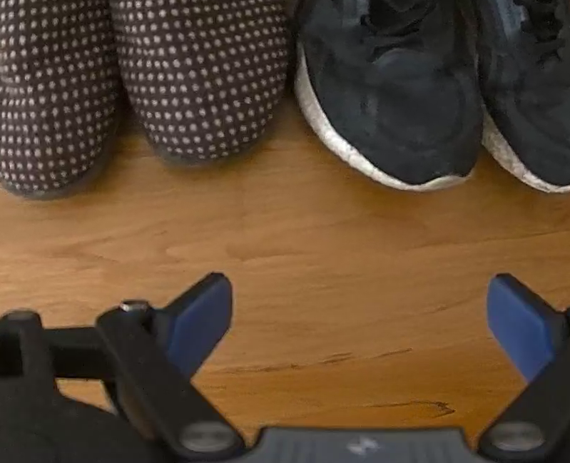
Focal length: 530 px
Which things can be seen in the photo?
Dotted slippers, dark sneakers with pale soles, a wooden surface and a gripper.
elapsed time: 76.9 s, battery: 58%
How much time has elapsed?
76.9 s
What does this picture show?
A robot gripper with blue-padded fingers is open over a wooden surface, facing a pair of dotted slippers and a pair of dark sneakers.
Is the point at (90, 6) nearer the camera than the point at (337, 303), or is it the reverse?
The point at (90, 6).
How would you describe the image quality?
Fairly clear but slightly soft
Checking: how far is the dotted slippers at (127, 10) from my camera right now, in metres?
Approx. 0.243 meters.
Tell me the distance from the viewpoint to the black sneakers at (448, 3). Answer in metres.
Approx. 0.253 meters.
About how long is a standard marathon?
A standard marathon is about 42.2 kilometres long.
